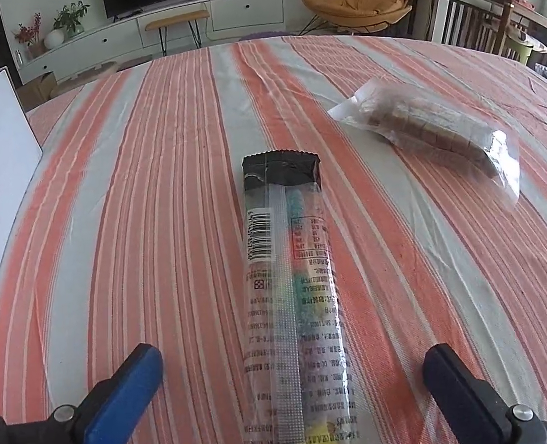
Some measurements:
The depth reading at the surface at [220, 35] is 85.9 in.
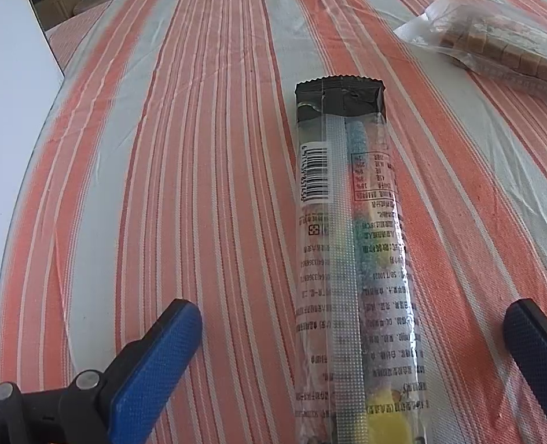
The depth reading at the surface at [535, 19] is 7.6 in.
